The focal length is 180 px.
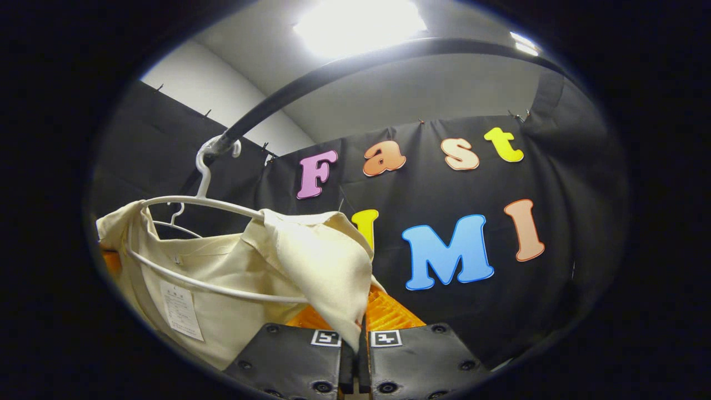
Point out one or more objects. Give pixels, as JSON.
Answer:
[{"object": "rail", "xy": [344, 66]}, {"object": "shirt", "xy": [222, 278]}]

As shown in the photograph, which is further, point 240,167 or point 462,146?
point 240,167

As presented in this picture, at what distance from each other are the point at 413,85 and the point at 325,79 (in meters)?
2.297

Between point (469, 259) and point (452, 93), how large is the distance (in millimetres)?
2295

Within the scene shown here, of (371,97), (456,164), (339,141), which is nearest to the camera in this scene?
(456,164)

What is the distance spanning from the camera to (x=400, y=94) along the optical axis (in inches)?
70.77

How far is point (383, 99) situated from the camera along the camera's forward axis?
189.7 centimetres

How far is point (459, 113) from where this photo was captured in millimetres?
1883

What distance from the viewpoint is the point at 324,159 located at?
104.7cm

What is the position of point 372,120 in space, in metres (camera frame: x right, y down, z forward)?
(0.226, -1.340, 2.260)

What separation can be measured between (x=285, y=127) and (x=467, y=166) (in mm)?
2392

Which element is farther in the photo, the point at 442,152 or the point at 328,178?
the point at 328,178

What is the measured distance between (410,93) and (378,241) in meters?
2.142

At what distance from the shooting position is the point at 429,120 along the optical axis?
939 millimetres

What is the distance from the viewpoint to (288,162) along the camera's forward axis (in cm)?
115.8

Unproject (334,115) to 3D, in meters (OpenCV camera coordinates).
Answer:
(-0.308, -1.409, 2.203)

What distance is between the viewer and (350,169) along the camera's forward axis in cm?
93.5

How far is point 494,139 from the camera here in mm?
665
